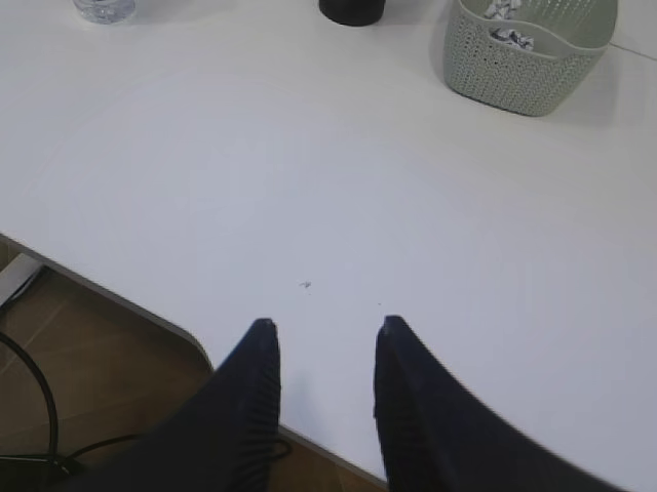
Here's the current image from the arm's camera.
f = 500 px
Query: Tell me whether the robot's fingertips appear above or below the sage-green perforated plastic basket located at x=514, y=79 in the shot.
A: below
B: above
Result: A
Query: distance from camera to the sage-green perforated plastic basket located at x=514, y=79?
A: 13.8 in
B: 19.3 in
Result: B
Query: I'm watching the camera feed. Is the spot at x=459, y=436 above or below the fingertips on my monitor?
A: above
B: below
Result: B
